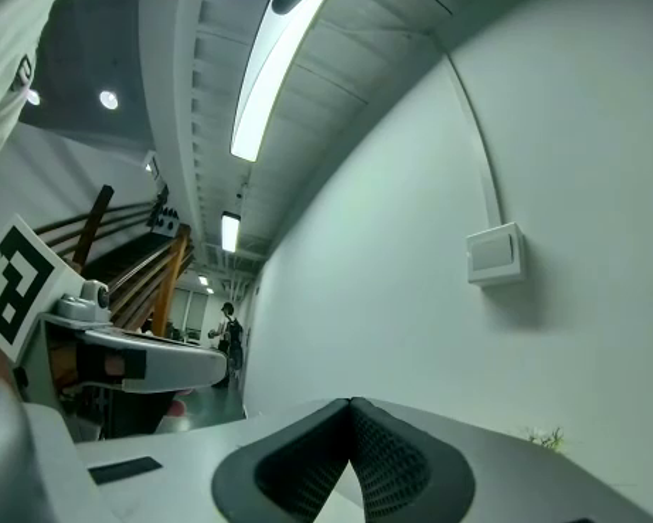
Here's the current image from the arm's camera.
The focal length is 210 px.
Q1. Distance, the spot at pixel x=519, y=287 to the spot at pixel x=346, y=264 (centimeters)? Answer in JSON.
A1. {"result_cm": 59.2}

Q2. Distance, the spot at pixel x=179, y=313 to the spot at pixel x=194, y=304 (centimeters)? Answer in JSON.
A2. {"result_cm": 35.2}

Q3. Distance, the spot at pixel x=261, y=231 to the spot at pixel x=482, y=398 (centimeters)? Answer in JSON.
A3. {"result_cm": 323.0}

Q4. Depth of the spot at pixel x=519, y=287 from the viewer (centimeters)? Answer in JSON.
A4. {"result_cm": 25.0}

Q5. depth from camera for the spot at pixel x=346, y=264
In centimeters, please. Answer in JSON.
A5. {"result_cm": 80.2}

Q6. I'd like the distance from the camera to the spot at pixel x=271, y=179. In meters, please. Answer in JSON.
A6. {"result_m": 2.097}

